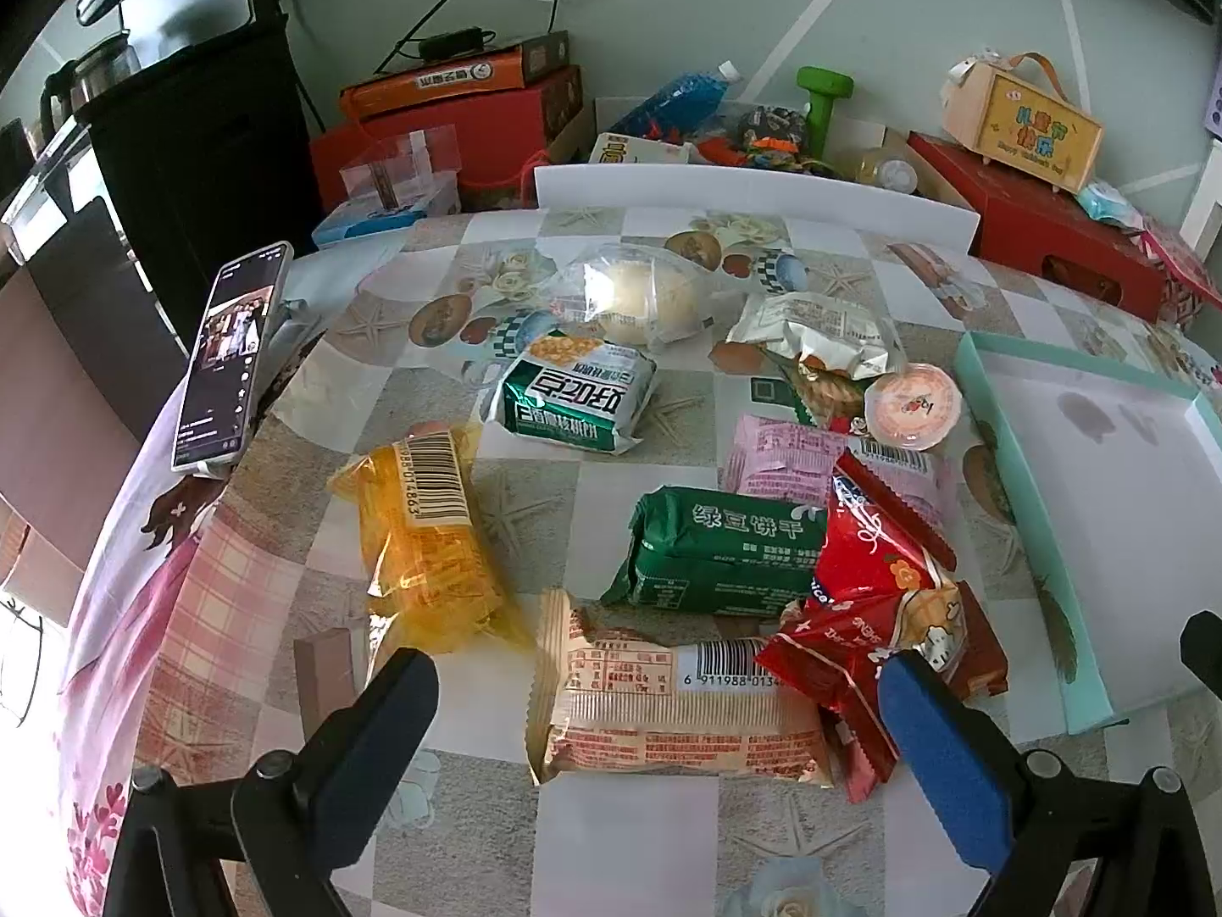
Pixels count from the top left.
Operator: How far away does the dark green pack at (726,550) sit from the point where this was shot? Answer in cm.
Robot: About 16.4 cm from the camera.
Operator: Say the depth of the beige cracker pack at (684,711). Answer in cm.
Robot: It's about 14.4 cm away.
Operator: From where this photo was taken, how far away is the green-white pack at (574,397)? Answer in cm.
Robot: Somewhere near 22.3 cm.
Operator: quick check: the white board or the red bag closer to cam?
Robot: The red bag is closest.
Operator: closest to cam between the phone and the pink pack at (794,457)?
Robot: The closer one is the pink pack.
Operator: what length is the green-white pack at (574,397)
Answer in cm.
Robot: 6.6 cm.
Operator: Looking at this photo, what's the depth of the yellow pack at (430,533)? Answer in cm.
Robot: It's about 16.3 cm away.
